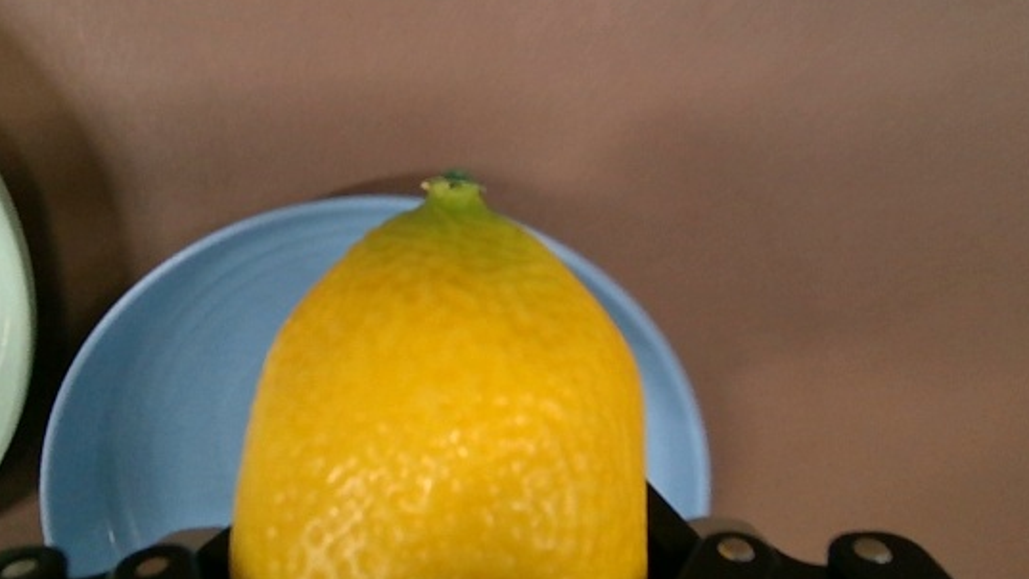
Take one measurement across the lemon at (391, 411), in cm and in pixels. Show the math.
Physical span ≈ 5.3 cm
Edge pixels: (251, 411), (640, 411)
Span in the image = 640 − 251 = 389 px
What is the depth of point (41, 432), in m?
0.229
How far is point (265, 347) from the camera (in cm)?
21.8
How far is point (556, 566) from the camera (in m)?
0.086
